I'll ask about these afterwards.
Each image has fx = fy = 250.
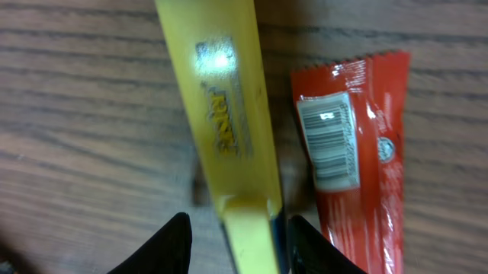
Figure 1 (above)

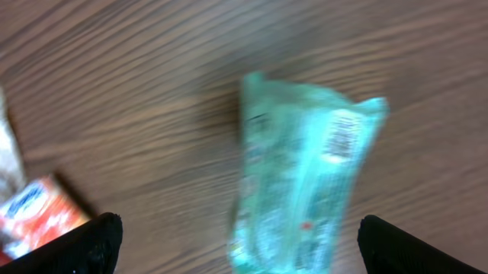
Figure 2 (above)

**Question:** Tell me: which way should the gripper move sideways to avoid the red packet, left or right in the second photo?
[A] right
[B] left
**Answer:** [A]

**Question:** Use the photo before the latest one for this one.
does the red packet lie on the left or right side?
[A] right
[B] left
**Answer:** [A]

